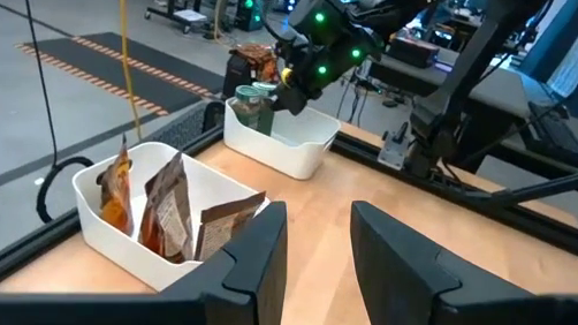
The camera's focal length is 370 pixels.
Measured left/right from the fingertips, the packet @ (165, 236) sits 12.5 cm left.
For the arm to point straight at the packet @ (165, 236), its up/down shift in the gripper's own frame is 14.1 cm down.
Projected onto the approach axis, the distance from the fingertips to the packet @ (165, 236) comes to 22.1 cm.
